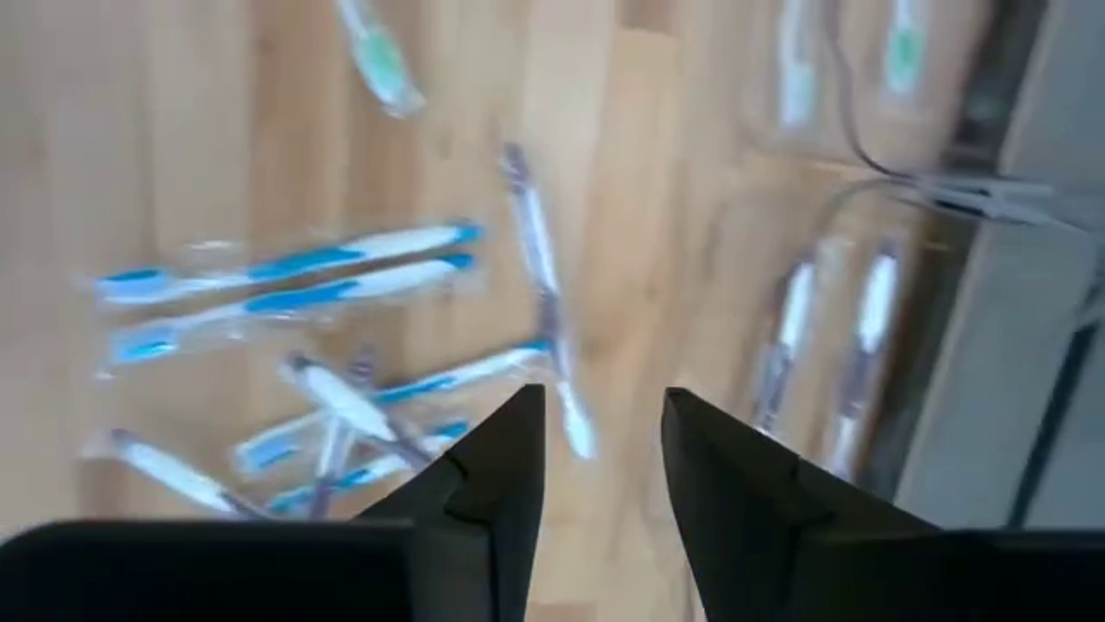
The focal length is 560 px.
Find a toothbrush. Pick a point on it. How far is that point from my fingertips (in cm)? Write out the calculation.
Where the fingertips would meet: pixel (606, 409), depth ≈ 10.9 cm
Toothbrush: pixel (147, 285), depth ≈ 28.0 cm
Ahead = object depth - fingertip depth = 28.0 - 10.9 = 17.1 cm
Right of the fingertips ≈ -21.4 cm
Down from the fingertips ≈ -3.2 cm
Distance = √(ahead² + right² + down²) = √(17.1² + (-21.4)² + (-3.2)²) = 27.6 cm
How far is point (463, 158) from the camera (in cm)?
29.4
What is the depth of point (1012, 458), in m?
0.418
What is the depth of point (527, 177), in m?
0.302
